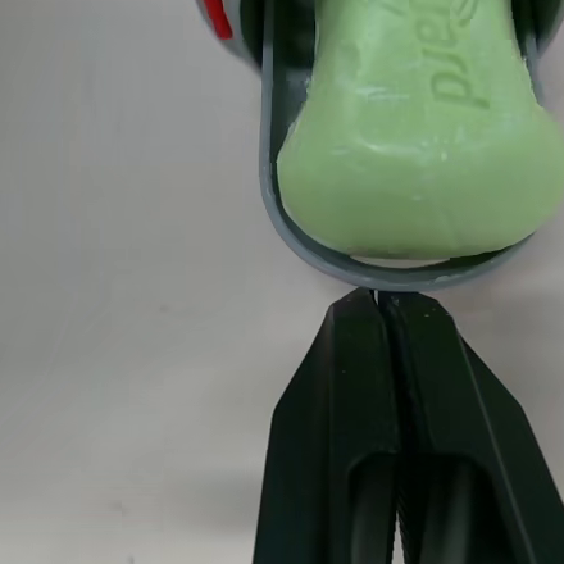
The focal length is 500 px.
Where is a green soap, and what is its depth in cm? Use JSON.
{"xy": [422, 153], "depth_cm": 7.1}
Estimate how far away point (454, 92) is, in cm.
7.4
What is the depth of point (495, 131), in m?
0.073
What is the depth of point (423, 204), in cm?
7.2
